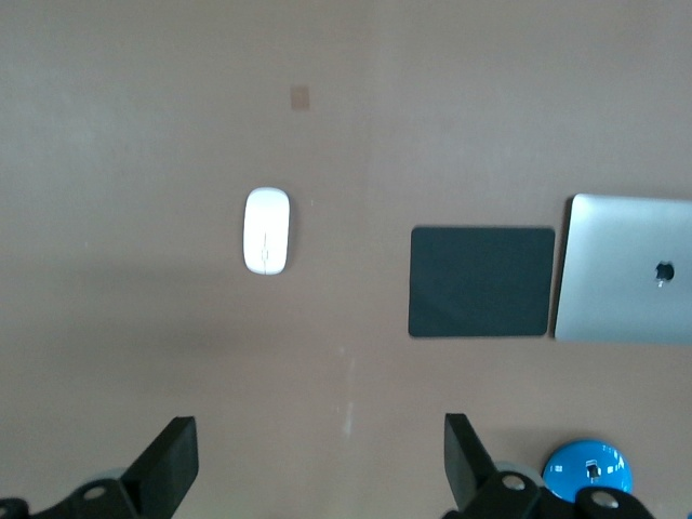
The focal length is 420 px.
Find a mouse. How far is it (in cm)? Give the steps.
Position in the image: (267, 208)
Endpoints: (264, 274), (268, 187)
Span in pixels = √((268 - 264)² + (274 - 187)²) = 87 px
Real span ≈ 11.7 cm
Depth = focal length · real span / span in pixels = 420 · 11.7 / 87 = 56.5 cm
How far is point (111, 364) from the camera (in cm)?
59.5
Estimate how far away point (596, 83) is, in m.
0.555
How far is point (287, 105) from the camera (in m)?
0.541
